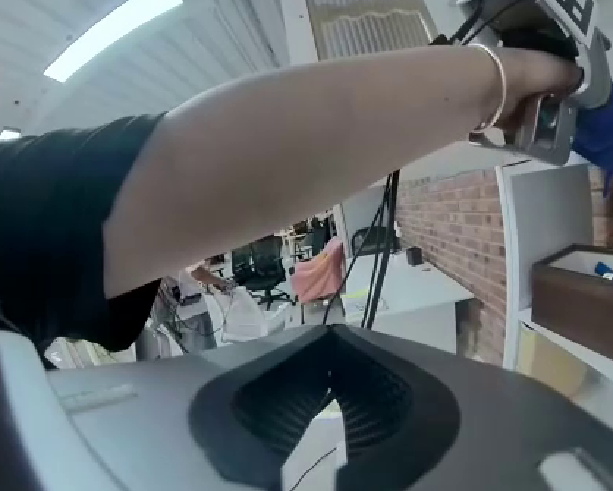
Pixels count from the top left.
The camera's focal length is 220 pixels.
What is the depth value of pixel 496,345?

about 75.4 cm

How far is pixel 414,30 to pixel 502,362?

about 122.1 cm

Find the distance between pixel 323,288 and the camera.

about 263.1 cm

What's the distance to pixel 502,362 from the camera position?

about 71.1 cm

